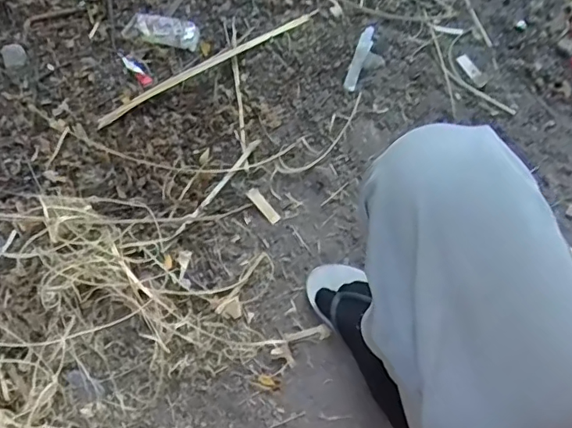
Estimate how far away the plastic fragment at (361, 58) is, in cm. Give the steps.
Edge pixels: (375, 24), (350, 92)
Real size ≈ 13.4 cm
Size in the image = √((375 - 350)² + (92 - 24)²) = 72 px
Focal length ≈ 540 px
Depth = focal length · real size / size in the image = 540 · 13.4 / 72 = 100.5 cm
